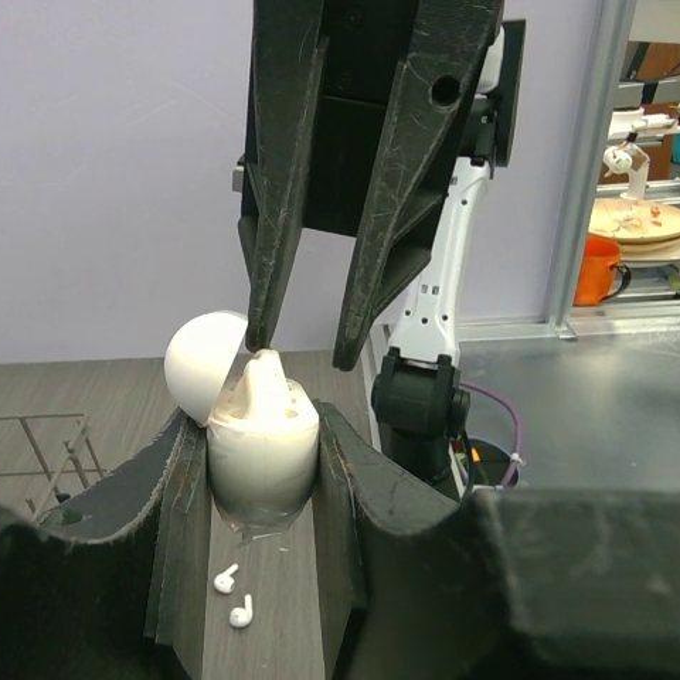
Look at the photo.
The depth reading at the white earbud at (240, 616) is 0.467 meters.
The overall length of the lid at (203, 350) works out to 0.024 meters.
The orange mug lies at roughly 0.826 meters from the camera.
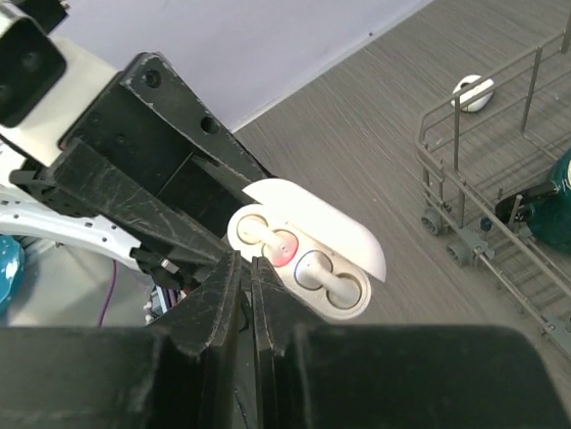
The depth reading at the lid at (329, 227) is 0.147 meters.
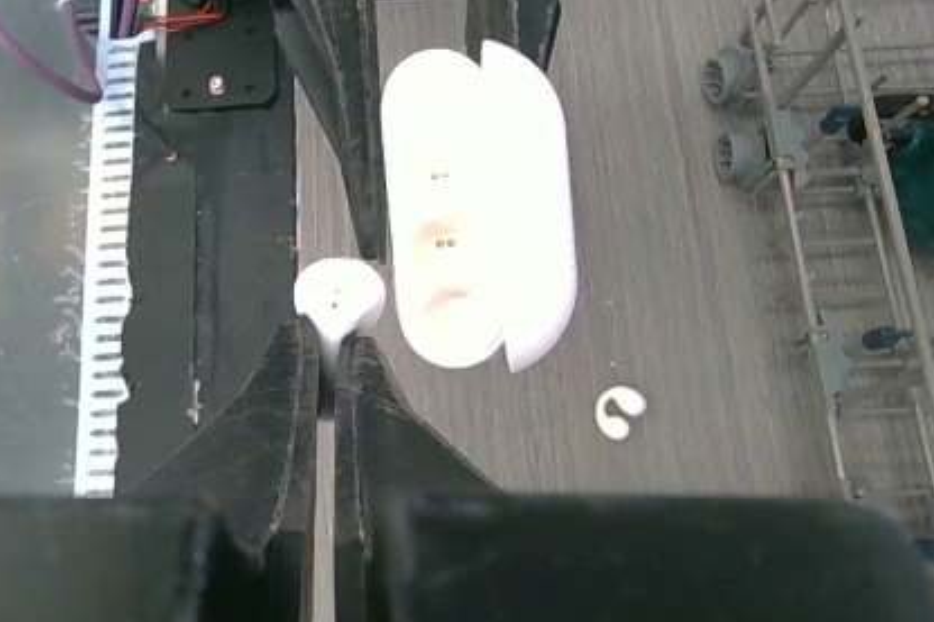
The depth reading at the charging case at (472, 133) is 0.177 meters.
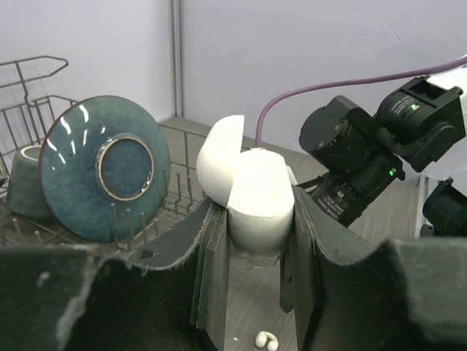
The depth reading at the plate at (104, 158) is 0.436 meters.
